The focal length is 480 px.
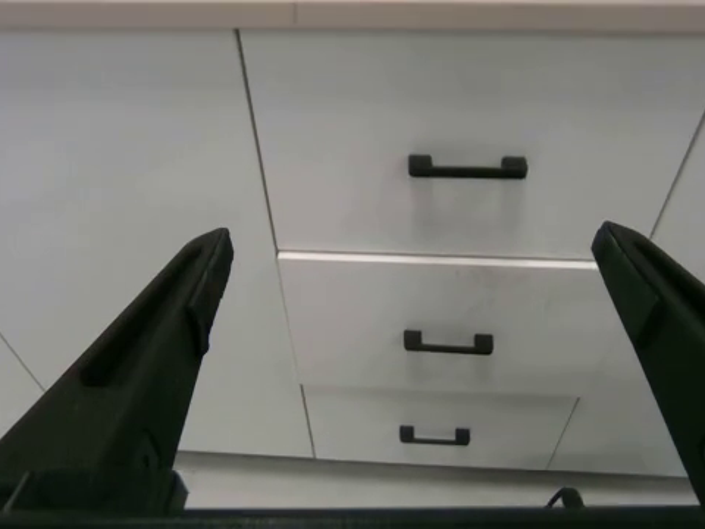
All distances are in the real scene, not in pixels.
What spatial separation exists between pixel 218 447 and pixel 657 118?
701 millimetres

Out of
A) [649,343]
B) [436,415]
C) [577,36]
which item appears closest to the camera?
[649,343]

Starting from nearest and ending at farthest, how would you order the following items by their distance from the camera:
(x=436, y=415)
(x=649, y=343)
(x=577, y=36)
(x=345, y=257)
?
(x=649, y=343), (x=577, y=36), (x=345, y=257), (x=436, y=415)

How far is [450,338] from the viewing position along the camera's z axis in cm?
54.2

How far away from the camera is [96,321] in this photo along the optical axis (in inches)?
22.87

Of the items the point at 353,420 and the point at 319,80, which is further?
the point at 353,420

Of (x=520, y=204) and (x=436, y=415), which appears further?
(x=436, y=415)

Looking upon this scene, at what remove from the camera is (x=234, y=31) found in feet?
1.170

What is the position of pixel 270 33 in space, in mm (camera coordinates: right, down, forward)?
(-59, -168, 354)

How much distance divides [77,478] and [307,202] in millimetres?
391

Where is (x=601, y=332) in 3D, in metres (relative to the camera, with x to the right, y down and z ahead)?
(0.280, 0.077, 0.522)

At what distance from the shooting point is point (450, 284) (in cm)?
49.0

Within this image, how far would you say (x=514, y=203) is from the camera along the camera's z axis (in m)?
0.431

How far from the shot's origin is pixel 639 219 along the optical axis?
16.98 inches

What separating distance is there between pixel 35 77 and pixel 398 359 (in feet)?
1.439

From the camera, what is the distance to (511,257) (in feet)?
1.542

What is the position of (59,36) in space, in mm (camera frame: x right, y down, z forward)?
(-218, -170, 373)

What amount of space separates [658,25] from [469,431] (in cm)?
53.2

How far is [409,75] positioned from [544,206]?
0.567 feet

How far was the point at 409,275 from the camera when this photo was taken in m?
0.487

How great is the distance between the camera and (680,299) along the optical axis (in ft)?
0.315

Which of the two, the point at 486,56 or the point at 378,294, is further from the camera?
the point at 378,294

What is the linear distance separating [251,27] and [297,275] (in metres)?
0.237
